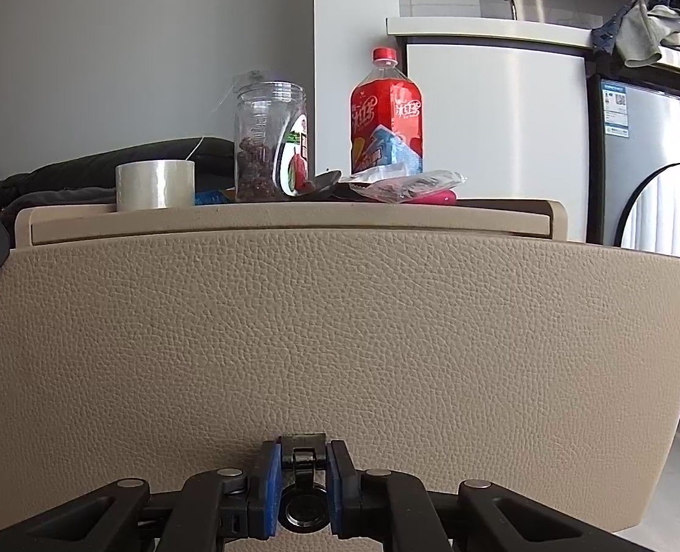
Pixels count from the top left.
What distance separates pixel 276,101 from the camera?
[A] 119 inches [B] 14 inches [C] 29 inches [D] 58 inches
[B] 14 inches
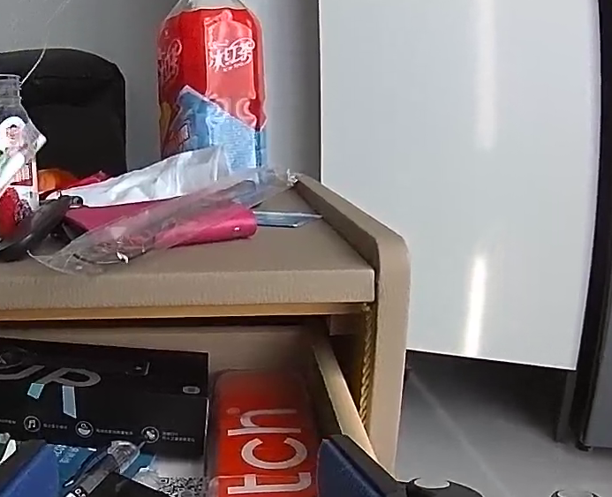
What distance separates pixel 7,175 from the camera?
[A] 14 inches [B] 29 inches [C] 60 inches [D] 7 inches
[A] 14 inches
